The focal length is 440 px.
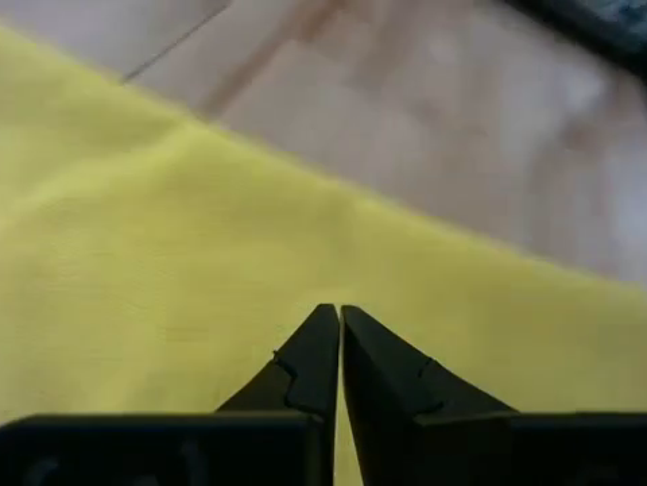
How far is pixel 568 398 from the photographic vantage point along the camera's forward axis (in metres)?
0.197

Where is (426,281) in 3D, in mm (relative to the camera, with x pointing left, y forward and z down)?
(-47, 204, 18)

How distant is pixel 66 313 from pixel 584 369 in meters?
0.221

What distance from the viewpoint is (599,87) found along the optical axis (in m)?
0.451

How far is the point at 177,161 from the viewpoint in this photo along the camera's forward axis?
188 millimetres

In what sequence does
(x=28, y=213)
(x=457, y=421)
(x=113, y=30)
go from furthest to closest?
(x=113, y=30) > (x=28, y=213) > (x=457, y=421)

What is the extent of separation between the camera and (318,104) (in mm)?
255

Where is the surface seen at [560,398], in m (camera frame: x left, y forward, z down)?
(-0.104, 0.195, 0.068)

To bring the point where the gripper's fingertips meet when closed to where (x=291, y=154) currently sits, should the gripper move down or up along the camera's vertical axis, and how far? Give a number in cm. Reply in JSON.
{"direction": "up", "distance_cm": 6.5}

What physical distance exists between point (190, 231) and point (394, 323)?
3.60 inches

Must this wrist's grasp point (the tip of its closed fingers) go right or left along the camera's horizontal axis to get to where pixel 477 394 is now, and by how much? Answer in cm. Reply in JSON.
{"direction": "right", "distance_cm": 1.8}

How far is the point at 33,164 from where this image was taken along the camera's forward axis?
0.161 metres

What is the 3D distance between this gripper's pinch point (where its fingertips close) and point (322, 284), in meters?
0.067

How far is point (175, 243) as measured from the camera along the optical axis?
15.7 centimetres

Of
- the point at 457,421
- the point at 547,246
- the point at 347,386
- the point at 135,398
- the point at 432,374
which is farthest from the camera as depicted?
the point at 547,246

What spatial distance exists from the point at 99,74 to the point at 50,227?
0.311 ft

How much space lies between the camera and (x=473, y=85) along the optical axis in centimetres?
34.8

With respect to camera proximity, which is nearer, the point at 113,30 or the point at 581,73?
the point at 113,30

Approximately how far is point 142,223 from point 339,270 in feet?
0.267

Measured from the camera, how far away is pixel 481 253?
228 mm

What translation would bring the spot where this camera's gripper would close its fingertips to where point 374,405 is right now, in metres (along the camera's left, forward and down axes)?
(-0.005, -0.036, 0.007)

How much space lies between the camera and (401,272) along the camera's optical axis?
0.203 meters

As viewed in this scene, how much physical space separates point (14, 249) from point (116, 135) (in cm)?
6.9

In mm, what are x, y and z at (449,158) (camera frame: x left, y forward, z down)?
(-78, 276, -52)

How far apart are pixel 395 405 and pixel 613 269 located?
10.65 inches

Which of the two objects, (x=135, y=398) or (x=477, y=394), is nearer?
(x=477, y=394)

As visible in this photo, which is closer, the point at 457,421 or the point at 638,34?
the point at 457,421
